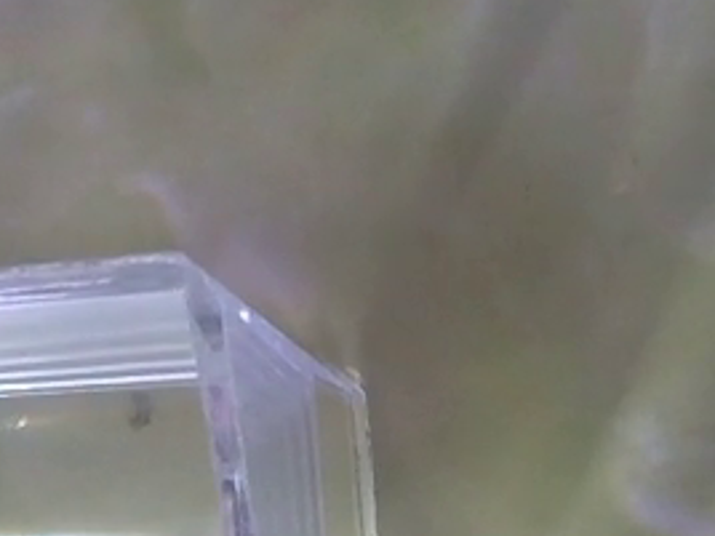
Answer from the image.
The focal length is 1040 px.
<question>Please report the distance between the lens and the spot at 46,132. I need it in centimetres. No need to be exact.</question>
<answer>14 cm.</answer>
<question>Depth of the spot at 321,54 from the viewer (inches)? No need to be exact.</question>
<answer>Its depth is about 5 in.</answer>
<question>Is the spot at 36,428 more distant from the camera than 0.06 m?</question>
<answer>yep</answer>
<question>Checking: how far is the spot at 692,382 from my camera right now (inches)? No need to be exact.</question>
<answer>About 5 in.</answer>
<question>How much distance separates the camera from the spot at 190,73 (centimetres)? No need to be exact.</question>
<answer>The camera is 13 cm from the spot at 190,73.</answer>
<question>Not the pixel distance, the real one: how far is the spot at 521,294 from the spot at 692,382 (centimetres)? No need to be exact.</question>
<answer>Estimated: 2 cm.</answer>
